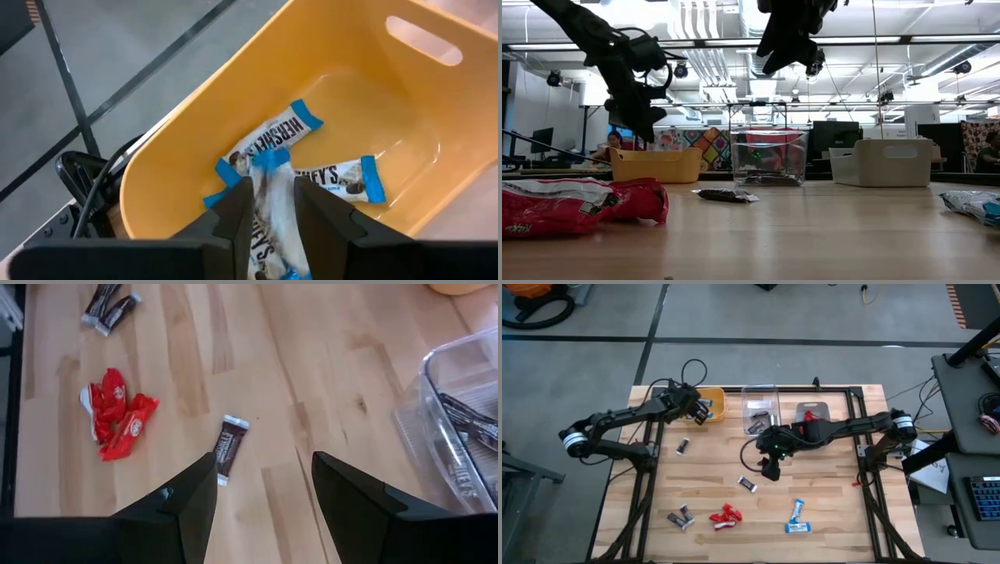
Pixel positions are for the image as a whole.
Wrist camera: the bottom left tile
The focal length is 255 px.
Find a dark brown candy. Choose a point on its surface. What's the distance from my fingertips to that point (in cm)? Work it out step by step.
Where the fingertips would meet: pixel (273, 465), depth ≈ 10.9 cm
Dark brown candy: pixel (226, 449), depth ≈ 28.3 cm
Ahead = object depth - fingertip depth = 28.3 - 10.9 = 17.4 cm
Right of the fingertips ≈ -3.5 cm
Down from the fingertips ≈ 1.1 cm
Straight-line distance = sqrt(ahead^2 + right^2 + down^2) = sqrt(17.4^2 + (-3.5)^2 + 1.1^2) = 17.8 cm
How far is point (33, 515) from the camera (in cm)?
31.2
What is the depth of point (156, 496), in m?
0.07
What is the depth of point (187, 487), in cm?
7.2
